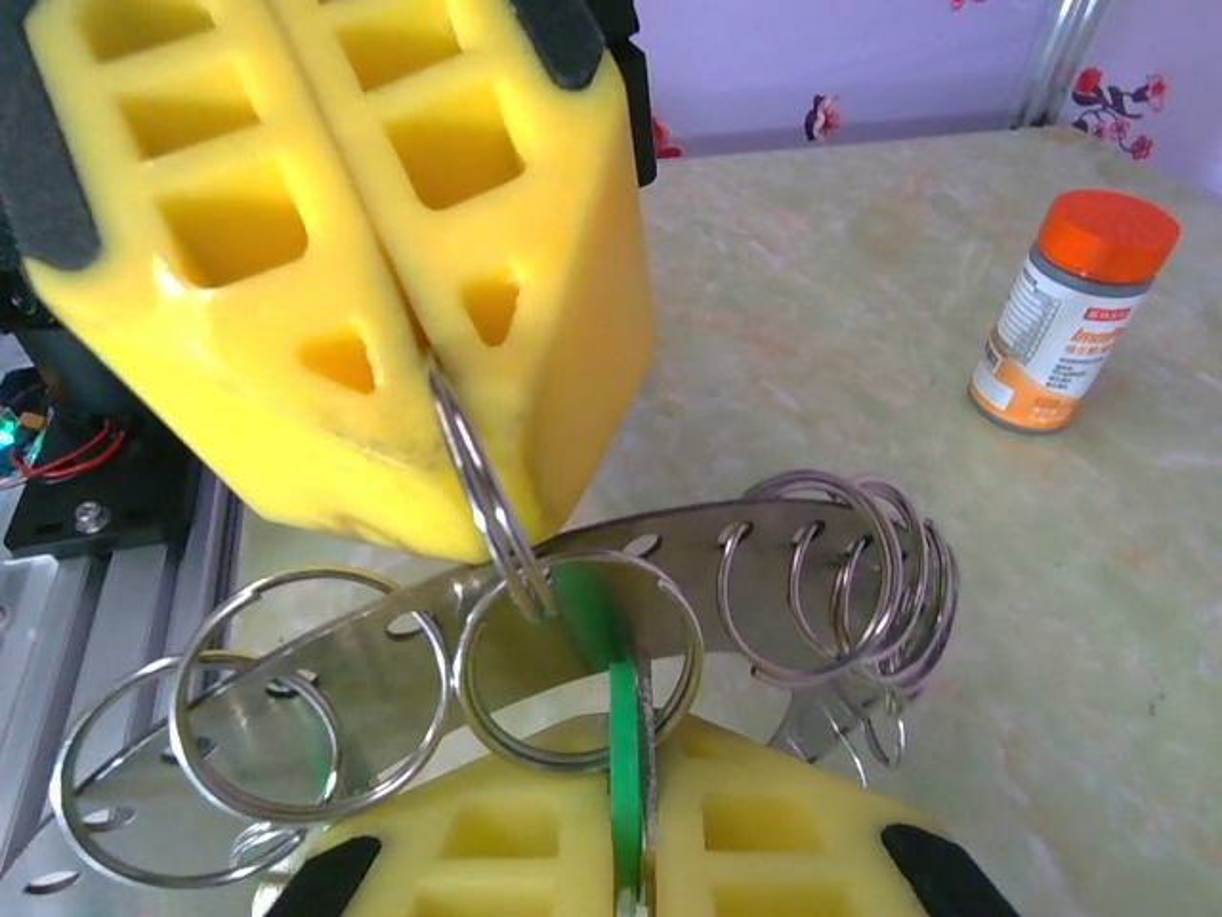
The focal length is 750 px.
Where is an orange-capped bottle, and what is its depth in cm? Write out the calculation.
Location: (1096, 256)
Endpoints: (1012, 427), (1128, 194)
Apparent span = √((1128 − 1012)² + (427 − 194)²) = 260 px
Real span ≈ 11.5 cm
Depth = focal length × real span ÷ apparent span = 750 × 11.5 ÷ 260 = 33.2 cm
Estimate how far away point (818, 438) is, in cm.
37.5
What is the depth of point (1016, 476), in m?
0.358
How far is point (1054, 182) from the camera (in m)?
0.596
